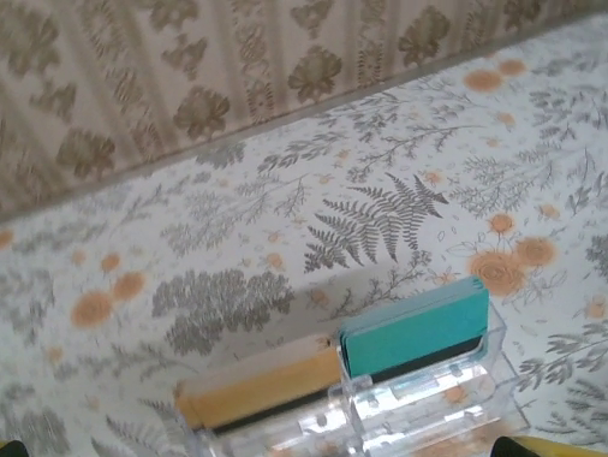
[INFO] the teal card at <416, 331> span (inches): 3.5
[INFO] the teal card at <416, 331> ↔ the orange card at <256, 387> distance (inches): 3.8
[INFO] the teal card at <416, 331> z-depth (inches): 10.6
